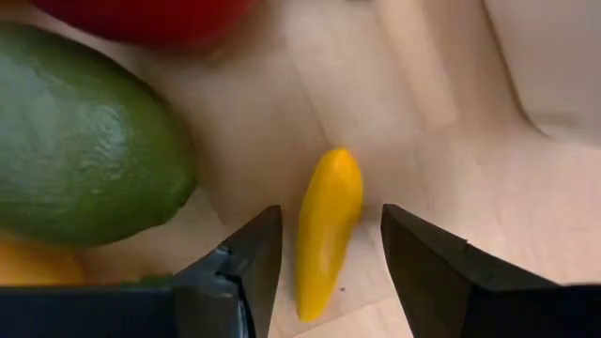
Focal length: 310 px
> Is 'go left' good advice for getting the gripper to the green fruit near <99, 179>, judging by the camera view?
Yes
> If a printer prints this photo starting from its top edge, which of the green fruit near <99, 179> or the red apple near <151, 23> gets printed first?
The red apple
